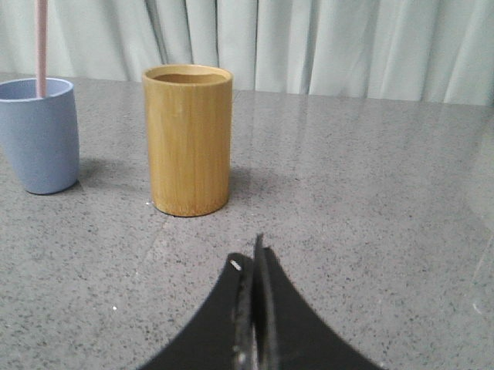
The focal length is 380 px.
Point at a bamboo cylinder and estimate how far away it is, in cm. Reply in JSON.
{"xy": [187, 96], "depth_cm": 31.3}
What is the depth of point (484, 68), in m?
0.676
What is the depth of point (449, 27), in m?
0.660
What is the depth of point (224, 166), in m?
0.366
